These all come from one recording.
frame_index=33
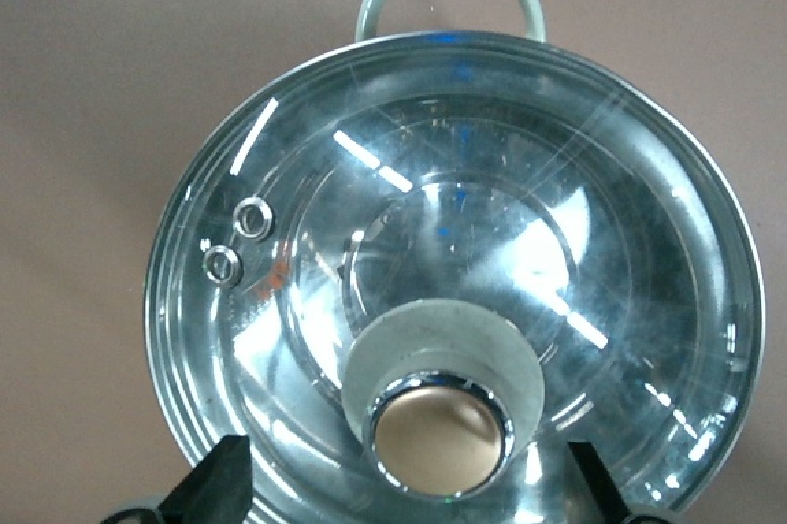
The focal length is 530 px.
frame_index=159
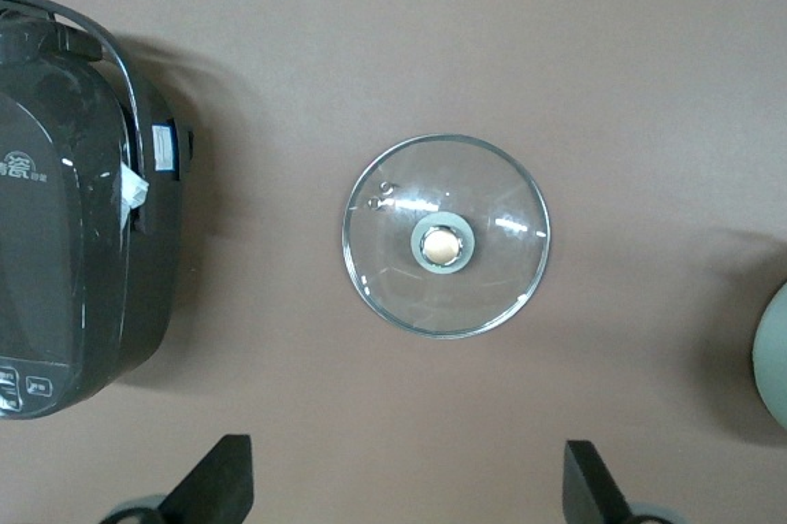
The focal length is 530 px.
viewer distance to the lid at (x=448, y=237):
58 cm
